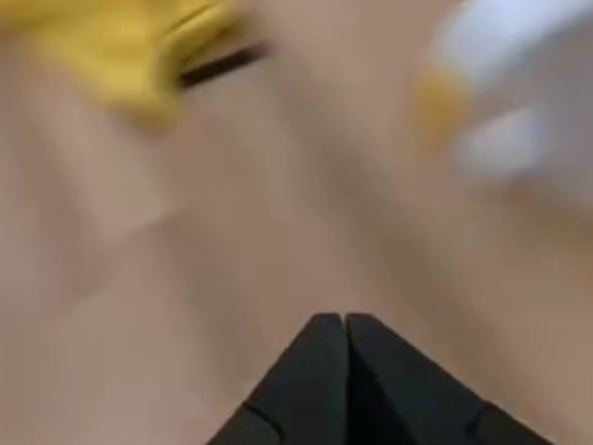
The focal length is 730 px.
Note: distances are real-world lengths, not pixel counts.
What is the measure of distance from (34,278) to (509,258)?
0.249m

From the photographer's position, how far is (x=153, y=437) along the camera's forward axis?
1.042ft

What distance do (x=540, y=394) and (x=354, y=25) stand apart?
13.1 cm

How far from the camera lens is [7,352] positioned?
1.108 feet

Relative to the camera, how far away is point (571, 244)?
19.8cm

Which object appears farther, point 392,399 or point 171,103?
point 171,103

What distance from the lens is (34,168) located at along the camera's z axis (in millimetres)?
395

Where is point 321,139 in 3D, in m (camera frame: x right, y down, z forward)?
(0.014, -0.046, 0.407)

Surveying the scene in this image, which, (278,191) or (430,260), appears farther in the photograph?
(278,191)

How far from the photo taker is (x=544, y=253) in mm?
196

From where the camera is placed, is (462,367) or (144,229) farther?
(144,229)

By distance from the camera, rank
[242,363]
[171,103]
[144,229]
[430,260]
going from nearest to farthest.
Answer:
[430,260]
[242,363]
[144,229]
[171,103]

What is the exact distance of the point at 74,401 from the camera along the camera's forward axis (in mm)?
326

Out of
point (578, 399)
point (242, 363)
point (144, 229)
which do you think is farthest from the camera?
point (144, 229)

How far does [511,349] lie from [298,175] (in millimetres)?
226

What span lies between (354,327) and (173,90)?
1.129ft

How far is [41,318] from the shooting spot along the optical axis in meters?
0.347

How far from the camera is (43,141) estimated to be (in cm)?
40.5

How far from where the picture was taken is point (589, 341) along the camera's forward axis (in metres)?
0.183

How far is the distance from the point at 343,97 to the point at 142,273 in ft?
0.576

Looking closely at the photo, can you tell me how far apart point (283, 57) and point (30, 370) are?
195 millimetres

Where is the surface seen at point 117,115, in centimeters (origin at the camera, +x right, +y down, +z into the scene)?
(-10.3, -6.2, 41.5)

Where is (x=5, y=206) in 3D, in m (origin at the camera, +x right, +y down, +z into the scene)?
(-0.154, -0.008, 0.381)
